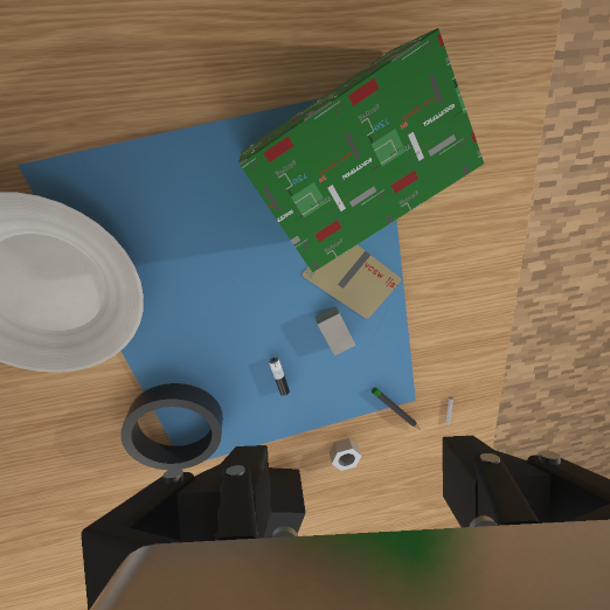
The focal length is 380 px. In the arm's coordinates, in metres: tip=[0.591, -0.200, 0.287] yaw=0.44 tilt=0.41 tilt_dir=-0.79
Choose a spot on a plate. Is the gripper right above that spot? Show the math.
Plate: at (61, 288)
Spot straight below the gripper: (284, 238)
Error right in the picture ≈ -0.188 m
Error up in the picture ≈ -0.026 m
Picture right, in the arm's axes = (cos(yaw), sin(yaw)) = (cos(0.44), sin(0.44)) = (0.905, 0.426)
Picture up, in the arm's axes = (-sin(yaw), cos(yaw)) = (-0.426, 0.905)
Move = error right · picture right + error up · picture up = -0.188 · (0.905, 0.426) + (-0.026) · (-0.426, 0.905) = (-0.159, -0.104) m
New position = tip + move = (0.591, -0.200) + (-0.159, -0.104) = (0.432, -0.304) m
Length of the move = √((-0.159)² + (-0.104)²) = 0.190 m
Lined up (within 0.02 m)? 0.190 ≥ 0.02, so no
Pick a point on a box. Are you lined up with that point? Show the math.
Box: at (366, 151)
Spot straight below the gripper: (284, 238)
Error right in the picture ≈ 0.049 m
Error up in the picture ≈ 0.076 m
Picture right, in the arm's axes = (cos(yaw), sin(yaw)) = (cos(0.44), sin(0.44)) = (0.905, 0.426)
Picture up, in the arm's axes = (-sin(yaw), cos(yaw)) = (-0.426, 0.905)
Move = error right · picture right + error up · picture up = 0.049 · (0.905, 0.426) + 0.076 · (-0.426, 0.905) = (0.012, 0.090) m
New position = tip + move = (0.591, -0.200) + (0.012, 0.090) = (0.603, -0.110) m
Length of the move = √(0.012² + 0.090²) = 0.091 m
Lined up (within 0.02 m)? 0.091 ≥ 0.02, so no
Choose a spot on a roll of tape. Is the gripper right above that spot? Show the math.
Roll of tape: at (168, 452)
Spot straight below the gripper: (284, 238)
Error right in the picture ≈ -0.141 m
Error up in the picture ≈ -0.223 m
Picture right, in the arm's axes = (cos(yaw), sin(yaw)) = (cos(0.44), sin(0.44)) = (0.905, 0.426)
Picture up, in the arm's axes = (-sin(yaw), cos(yaw)) = (-0.426, 0.905)
Move = error right · picture right + error up · picture up = -0.141 · (0.905, 0.426) + (-0.223) · (-0.426, 0.905) = (-0.033, -0.262) m
New position = tip + move = (0.591, -0.200) + (-0.033, -0.262) = (0.558, -0.462) m
Length of the move = √((-0.033)² + (-0.262)²) = 0.264 m
Lined up (within 0.02 m)? 0.264 ≥ 0.02, so no
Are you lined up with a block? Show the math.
Block: at (334, 331)
Spot straight below the gripper: (284, 238)
Error right in the picture ≈ 0.041 m
Error up in the picture ≈ -0.091 m
Picture right, in the arm's axes = (cos(yaw), sin(yaw)) = (cos(0.44), sin(0.44)) = (0.905, 0.426)
Picture up, in the arm's axes = (-sin(yaw), cos(yaw)) = (-0.426, 0.905)
Move = error right · picture right + error up · picture up = 0.041 · (0.905, 0.426) + (-0.091) · (-0.426, 0.905) = (0.076, -0.065) m
New position = tip + move = (0.591, -0.200) + (0.076, -0.065) = (0.667, -0.265) m
Length of the move = √(0.076² + (-0.065)²) = 0.100 m
Lined up (within 0.02 m)? 0.100 ≥ 0.02, so no
